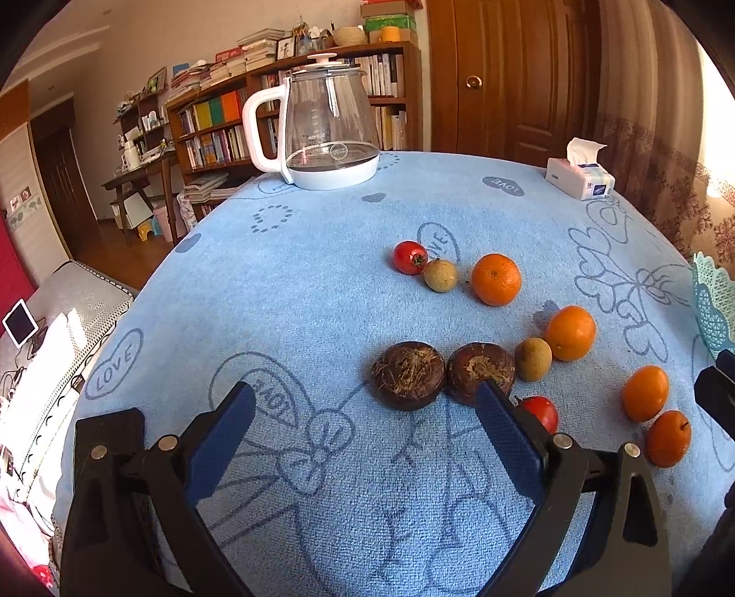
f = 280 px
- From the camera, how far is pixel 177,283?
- 238mm from the camera.
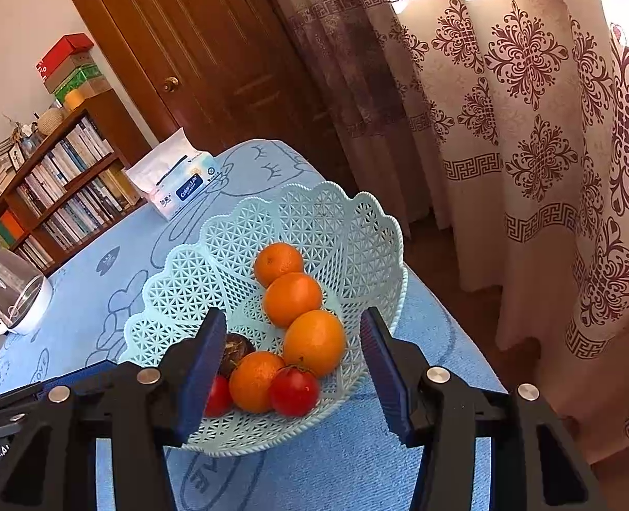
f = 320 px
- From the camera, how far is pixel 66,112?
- 953mm from the camera.
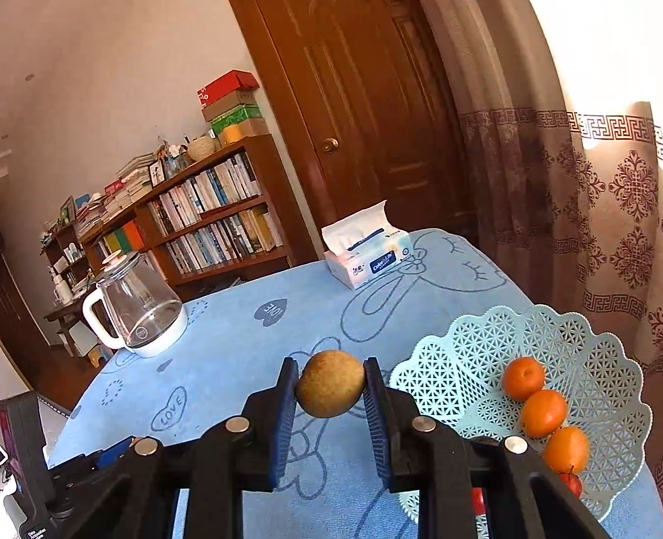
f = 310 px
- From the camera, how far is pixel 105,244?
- 1747mm from the camera.
